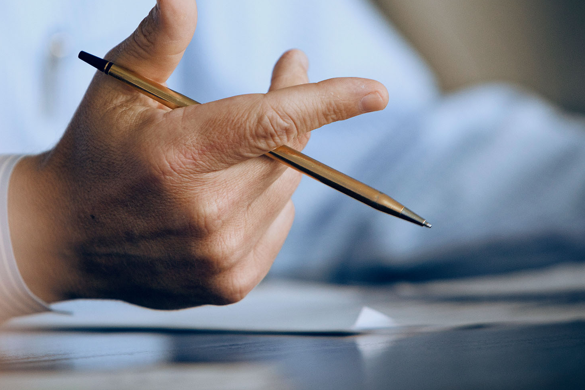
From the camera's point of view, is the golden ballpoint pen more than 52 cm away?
no
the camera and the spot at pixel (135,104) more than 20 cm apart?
yes
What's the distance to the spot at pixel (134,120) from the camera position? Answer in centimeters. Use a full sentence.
Along the camera's viewing axis, the spot at pixel (134,120) is 25.6 cm out.
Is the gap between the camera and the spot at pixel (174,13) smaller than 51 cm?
yes
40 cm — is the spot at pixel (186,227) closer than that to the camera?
yes
